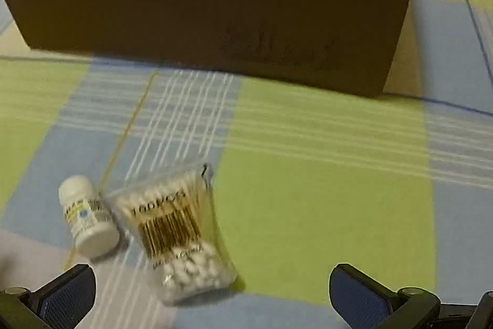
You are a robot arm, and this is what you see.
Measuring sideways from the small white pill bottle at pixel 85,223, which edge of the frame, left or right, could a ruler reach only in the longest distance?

right

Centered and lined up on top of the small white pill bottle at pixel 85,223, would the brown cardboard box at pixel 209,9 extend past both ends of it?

yes

